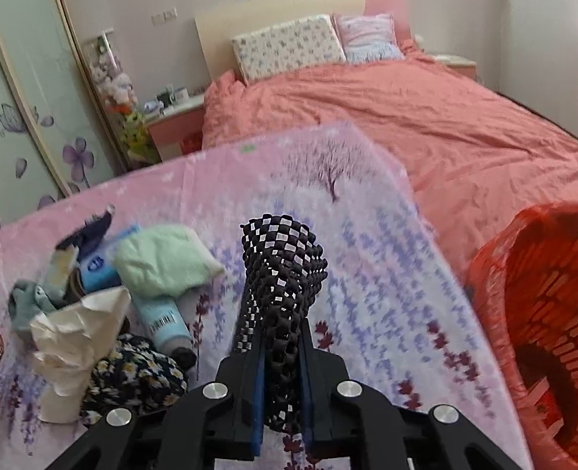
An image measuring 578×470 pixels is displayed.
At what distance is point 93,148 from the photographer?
178.4 cm

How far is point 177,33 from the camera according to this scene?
5.665ft

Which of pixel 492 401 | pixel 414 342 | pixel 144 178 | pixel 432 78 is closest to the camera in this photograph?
pixel 492 401

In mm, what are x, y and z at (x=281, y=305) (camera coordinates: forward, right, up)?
(108, -2, -25)

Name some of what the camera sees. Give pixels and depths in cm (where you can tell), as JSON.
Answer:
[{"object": "blue packet", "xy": [100, 267], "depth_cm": 23.5}, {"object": "bedspread", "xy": [360, 247], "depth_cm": 22.9}, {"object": "orange cover", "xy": [436, 125], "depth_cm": 95.8}, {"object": "black mesh mat", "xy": [281, 288]}, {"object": "dark floral cloth", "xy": [136, 379], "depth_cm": 12.5}, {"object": "green towel", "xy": [161, 262], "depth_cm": 20.6}]

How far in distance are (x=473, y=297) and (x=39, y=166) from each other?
1.801 m

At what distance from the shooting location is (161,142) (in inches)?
72.70

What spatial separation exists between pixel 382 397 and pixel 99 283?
24.2 cm

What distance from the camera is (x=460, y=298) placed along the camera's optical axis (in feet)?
0.584

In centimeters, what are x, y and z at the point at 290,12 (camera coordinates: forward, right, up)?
(170.2, 1.4, 147.5)

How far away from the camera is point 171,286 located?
0.654 ft

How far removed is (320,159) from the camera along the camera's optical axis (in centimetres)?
33.9

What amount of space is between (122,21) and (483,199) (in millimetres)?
2311

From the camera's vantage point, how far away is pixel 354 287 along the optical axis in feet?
0.661

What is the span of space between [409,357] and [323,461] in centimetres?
7.4

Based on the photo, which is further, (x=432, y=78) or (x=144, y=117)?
(x=144, y=117)

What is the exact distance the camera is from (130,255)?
204 millimetres

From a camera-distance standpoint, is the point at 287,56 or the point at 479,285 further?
the point at 287,56
